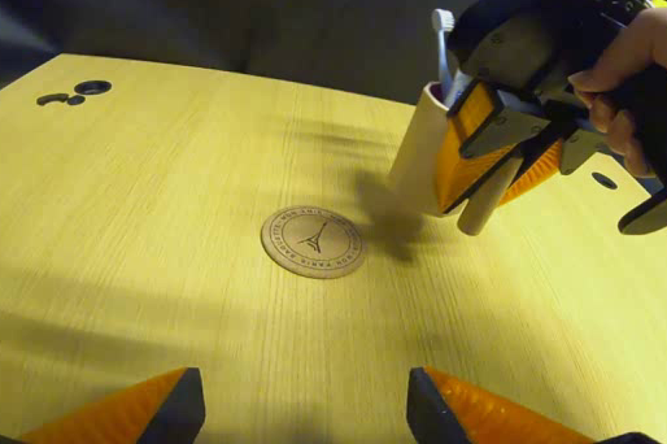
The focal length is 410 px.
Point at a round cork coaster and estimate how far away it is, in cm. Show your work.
Pixel: (309, 238)
Edge pixels: (262, 229), (364, 255)
Size in pixels = sqrt((364 - 262)^2 + (255 - 229)^2) = 105 px
Real size: about 9.0 cm
Distance = focal length * real size / size in pixels = 410 * 9.0 / 105 = 35.1 cm
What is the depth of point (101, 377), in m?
0.203
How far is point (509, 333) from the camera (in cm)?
29.9
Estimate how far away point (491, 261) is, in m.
0.373
